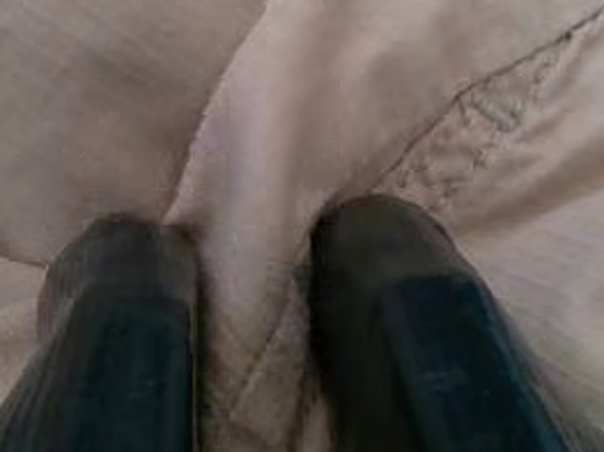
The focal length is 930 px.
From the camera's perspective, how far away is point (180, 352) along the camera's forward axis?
0.069 metres

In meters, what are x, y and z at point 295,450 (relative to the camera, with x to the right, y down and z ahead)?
(-0.001, 0.021, 0.087)

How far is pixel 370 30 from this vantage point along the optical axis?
3.85 inches

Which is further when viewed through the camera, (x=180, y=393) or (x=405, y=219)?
(x=405, y=219)

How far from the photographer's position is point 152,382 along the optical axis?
6.6cm

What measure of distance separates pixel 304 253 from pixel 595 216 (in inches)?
1.22

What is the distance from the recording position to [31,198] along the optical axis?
102mm

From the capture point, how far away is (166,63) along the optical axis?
9.9 centimetres

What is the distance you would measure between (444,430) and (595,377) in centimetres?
3.2

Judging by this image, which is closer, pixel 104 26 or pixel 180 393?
pixel 180 393

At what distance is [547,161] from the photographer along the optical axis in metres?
0.100

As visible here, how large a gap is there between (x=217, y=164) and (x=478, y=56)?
31mm

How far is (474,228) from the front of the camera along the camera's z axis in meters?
0.099

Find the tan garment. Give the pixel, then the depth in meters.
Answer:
[251,232], 0.088 meters

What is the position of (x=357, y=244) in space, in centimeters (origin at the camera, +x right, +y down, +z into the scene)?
(0.5, 0.2, 8.2)

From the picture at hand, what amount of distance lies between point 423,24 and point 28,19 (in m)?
0.042

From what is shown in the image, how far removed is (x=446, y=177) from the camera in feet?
0.325

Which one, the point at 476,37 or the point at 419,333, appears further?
the point at 476,37
